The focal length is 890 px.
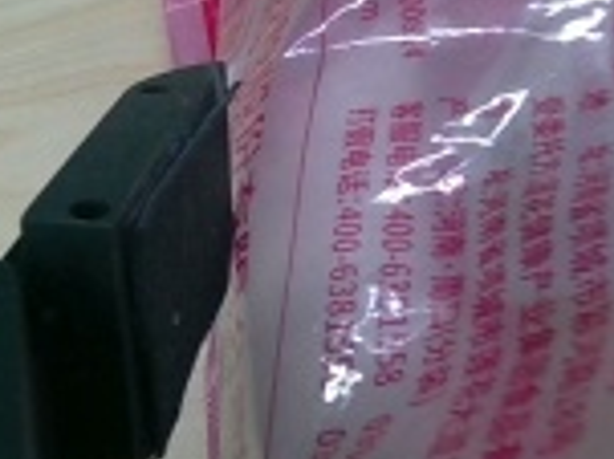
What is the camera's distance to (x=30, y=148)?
0.193 m

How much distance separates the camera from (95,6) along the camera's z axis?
209 millimetres

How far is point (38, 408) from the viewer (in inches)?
2.99

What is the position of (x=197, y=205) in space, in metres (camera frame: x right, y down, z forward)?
(-0.012, -0.003, 0.101)

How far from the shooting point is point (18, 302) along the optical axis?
8.1cm

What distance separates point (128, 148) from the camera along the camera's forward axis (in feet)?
0.312

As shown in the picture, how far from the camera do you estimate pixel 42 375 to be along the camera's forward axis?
0.276ft

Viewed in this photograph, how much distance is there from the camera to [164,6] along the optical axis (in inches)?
7.39

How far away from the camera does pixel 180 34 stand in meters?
0.187

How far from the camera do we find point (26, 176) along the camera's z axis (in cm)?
18.9

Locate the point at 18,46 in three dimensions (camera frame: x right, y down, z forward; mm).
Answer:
(-66, -43, 209)
